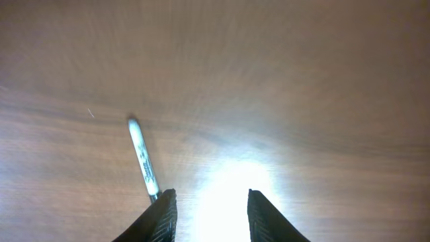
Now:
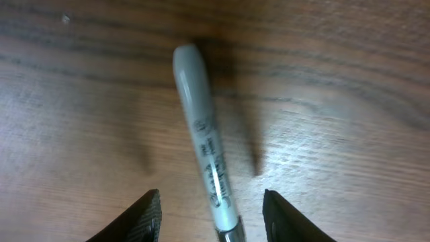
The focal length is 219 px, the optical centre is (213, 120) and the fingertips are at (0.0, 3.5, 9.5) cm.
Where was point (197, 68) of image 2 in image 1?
[136, 127]
